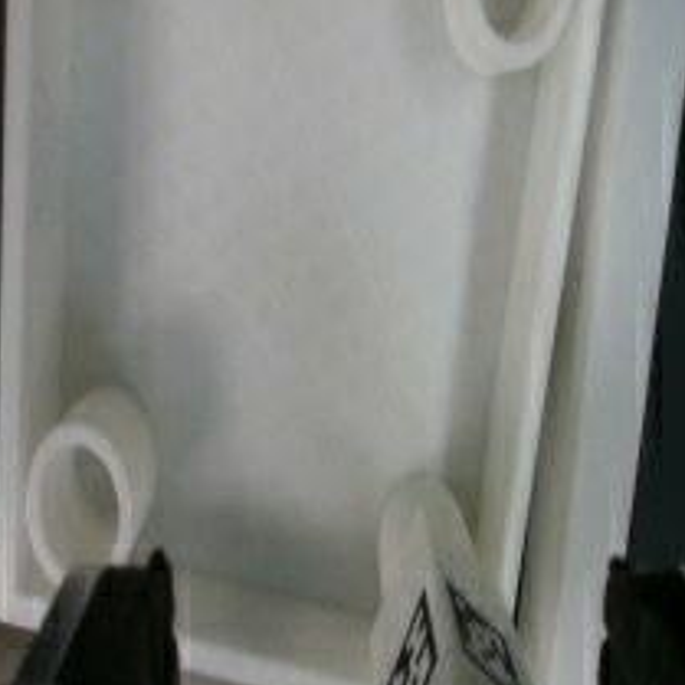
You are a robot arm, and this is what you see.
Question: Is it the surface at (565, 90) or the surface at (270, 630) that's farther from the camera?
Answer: surface at (270, 630)

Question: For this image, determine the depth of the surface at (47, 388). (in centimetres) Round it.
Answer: 18

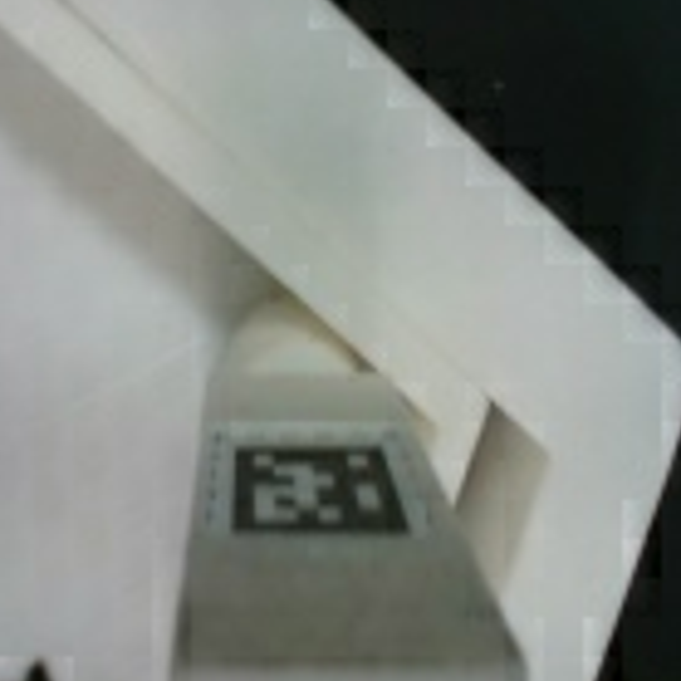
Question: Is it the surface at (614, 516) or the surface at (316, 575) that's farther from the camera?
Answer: surface at (614, 516)

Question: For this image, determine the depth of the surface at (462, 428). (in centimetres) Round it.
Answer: 14

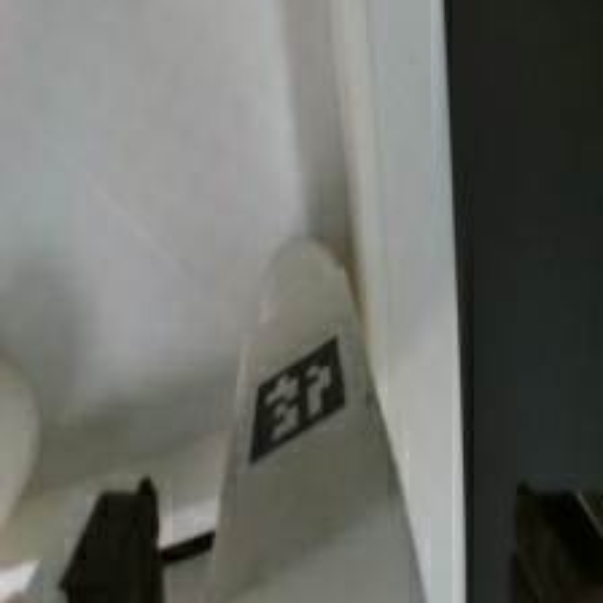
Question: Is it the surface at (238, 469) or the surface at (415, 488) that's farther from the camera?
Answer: surface at (415, 488)

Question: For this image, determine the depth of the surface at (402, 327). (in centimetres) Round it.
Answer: 13

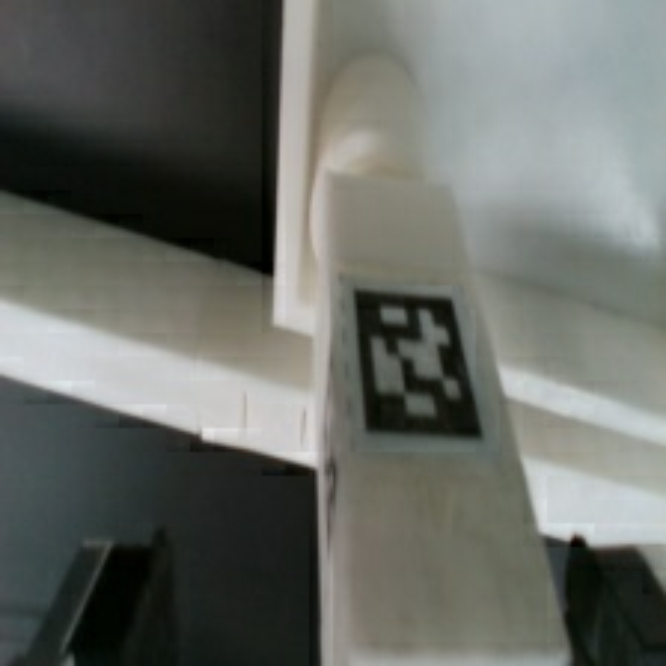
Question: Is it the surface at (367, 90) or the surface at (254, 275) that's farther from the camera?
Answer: surface at (254, 275)

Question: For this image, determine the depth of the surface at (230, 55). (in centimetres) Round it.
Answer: 14

